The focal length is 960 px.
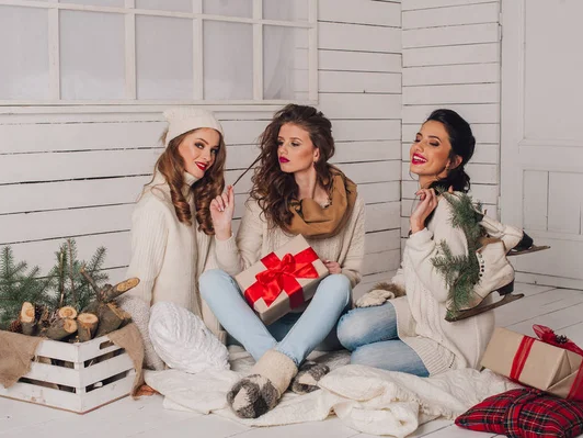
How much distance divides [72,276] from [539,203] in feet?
8.98

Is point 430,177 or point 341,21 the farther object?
point 341,21

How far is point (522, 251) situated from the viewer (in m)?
3.17

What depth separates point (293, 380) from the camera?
9.91ft

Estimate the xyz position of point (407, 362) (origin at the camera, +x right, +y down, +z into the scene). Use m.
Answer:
(0.37, 0.46, 3.06)

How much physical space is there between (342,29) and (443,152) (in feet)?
6.64

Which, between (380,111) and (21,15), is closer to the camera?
(21,15)

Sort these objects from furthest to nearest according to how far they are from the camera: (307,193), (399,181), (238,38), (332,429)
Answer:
1. (399,181)
2. (238,38)
3. (307,193)
4. (332,429)

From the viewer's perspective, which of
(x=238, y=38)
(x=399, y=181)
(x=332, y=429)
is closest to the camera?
(x=332, y=429)

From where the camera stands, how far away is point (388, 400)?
9.09ft

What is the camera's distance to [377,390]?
2.79m

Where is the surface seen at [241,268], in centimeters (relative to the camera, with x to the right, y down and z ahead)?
(-18, 18, 344)

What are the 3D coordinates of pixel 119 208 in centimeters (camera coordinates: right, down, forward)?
(-75, -5, 419)

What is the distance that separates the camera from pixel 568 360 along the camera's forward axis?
278 centimetres

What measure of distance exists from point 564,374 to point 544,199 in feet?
7.50

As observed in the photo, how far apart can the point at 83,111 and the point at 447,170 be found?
161 centimetres

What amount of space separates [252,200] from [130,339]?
719 millimetres

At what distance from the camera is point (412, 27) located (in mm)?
5332

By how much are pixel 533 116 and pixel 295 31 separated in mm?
1297

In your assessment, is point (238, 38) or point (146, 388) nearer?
point (146, 388)

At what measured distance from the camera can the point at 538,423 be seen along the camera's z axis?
2.66 meters

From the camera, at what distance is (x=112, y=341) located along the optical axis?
3.01 meters

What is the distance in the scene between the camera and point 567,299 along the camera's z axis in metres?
4.66
